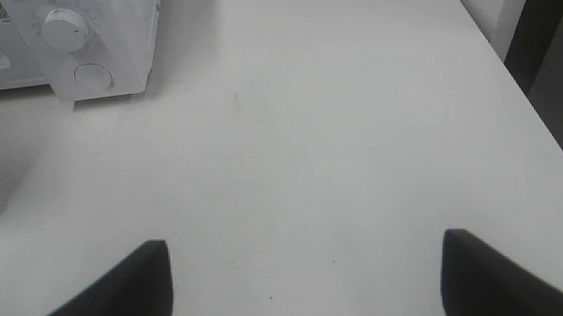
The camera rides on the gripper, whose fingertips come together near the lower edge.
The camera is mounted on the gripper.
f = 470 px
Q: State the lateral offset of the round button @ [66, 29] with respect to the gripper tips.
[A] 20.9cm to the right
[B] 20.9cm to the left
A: B
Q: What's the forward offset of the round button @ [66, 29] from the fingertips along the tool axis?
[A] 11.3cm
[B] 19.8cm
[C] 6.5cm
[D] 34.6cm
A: D
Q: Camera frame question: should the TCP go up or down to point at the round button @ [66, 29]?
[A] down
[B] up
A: B
